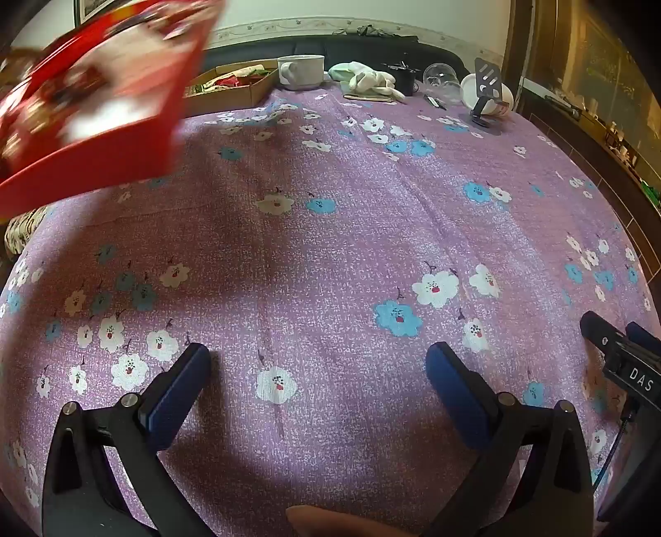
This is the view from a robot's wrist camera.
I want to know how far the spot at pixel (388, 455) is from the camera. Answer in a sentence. That's 3.3 in.
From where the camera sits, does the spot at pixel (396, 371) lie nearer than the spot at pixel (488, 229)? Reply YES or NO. YES.
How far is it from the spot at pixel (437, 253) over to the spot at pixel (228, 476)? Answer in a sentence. It comes to 6.5 in.
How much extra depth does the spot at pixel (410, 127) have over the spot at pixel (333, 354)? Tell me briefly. Looks like 6.1 in.
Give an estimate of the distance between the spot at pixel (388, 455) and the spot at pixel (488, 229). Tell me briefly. Somewhere around 6.7 in.
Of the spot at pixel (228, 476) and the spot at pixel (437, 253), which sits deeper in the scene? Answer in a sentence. The spot at pixel (437, 253), it's more distant.
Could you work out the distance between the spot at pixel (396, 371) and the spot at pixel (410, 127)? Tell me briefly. Around 11.4 in.
